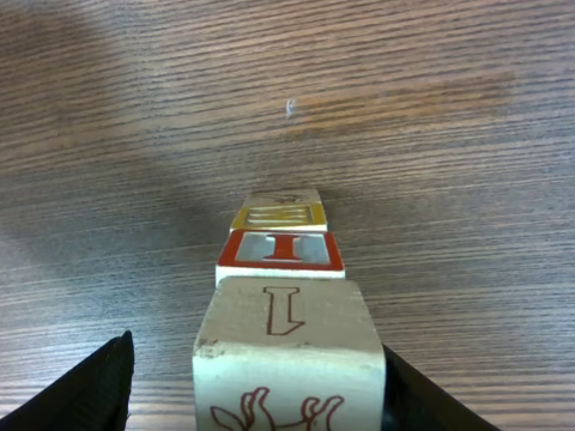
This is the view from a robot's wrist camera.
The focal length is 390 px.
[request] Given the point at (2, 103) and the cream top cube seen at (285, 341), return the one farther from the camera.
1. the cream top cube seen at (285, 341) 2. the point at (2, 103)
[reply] 2. the point at (2, 103)
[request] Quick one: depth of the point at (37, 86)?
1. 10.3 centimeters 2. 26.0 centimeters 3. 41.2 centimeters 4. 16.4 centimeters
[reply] 4. 16.4 centimeters
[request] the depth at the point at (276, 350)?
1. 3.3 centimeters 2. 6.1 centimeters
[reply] 2. 6.1 centimeters
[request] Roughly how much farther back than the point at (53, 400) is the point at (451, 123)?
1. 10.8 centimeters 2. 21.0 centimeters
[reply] 1. 10.8 centimeters
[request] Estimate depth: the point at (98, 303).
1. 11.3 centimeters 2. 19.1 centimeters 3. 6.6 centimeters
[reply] 2. 19.1 centimeters
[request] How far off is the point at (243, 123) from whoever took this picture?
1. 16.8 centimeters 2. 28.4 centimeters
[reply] 1. 16.8 centimeters
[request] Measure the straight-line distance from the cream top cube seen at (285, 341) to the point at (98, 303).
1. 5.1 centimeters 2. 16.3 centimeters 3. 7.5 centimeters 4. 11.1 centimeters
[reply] 2. 16.3 centimeters
